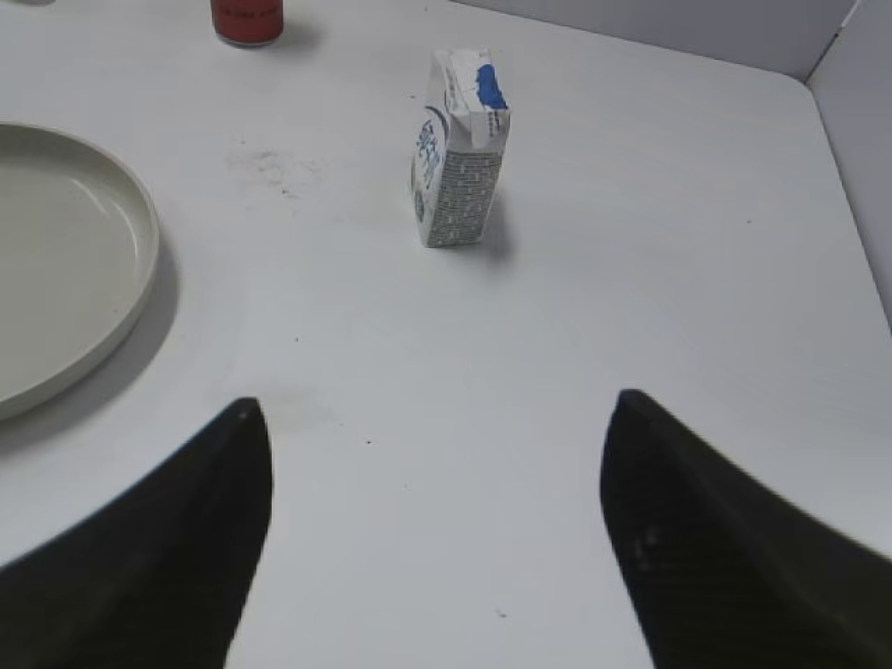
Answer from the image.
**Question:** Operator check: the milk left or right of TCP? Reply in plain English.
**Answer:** Right, as far as I can tell.

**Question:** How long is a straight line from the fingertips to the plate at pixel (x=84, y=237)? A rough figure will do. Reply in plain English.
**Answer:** About 36 cm.

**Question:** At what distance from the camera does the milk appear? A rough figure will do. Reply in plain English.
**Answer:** I'd estimate 39 cm.

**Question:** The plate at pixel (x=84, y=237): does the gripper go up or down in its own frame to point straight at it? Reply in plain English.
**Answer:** Shift down.

